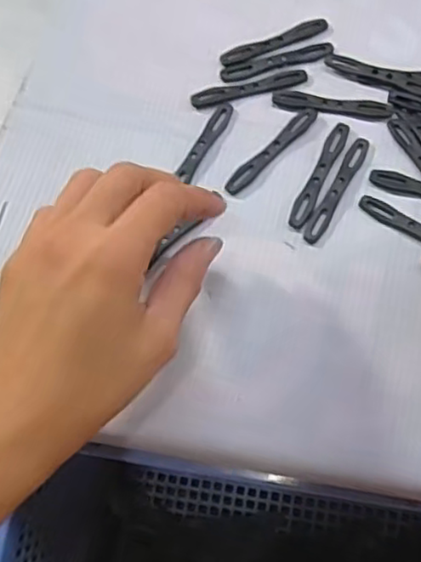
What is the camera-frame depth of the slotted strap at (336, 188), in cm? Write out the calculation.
Edge pixels: (365, 139), (307, 243)
Real span across the view ≈ 6.5 cm
Span in pixels = √((365 − 307)² + (243 − 139)²) = 119 px
Focal length ≈ 650 px
Depth = focal length × real span ÷ span in pixels = 650 × 6.5 ÷ 119 = 35.5 cm
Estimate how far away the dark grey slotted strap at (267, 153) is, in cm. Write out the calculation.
Edge pixels: (227, 193), (314, 110)
Real span across the view ≈ 6.7 cm
Span in pixels = √((314 − 227)² + (193 − 110)²) = 120 px
Depth = focal length × real span ÷ span in pixels = 650 × 6.7 ÷ 120 = 36.3 cm
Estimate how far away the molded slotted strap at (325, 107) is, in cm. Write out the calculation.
Edge pixels: (271, 98), (393, 114)
Real span across the view ≈ 7.0 cm
Span in pixels = √((393 − 271)² + (114 − 98)²) = 123 px
Depth = focal length × real span ÷ span in pixels = 650 × 7.0 ÷ 123 = 37.0 cm
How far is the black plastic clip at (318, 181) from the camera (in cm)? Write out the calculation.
Edge pixels: (344, 124), (291, 229)
Real span across the view ≈ 6.4 cm
Span in pixels = √((344 − 291)² + (229 − 124)²) = 118 px
Depth = focal length × real span ÷ span in pixels = 650 × 6.4 ÷ 118 = 35.3 cm
